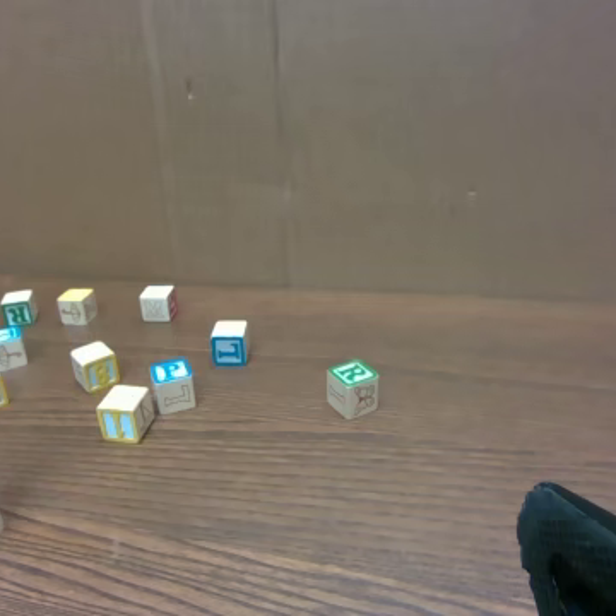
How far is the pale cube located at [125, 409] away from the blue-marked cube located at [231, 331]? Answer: 13.1 cm
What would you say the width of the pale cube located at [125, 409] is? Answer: 4.2 cm
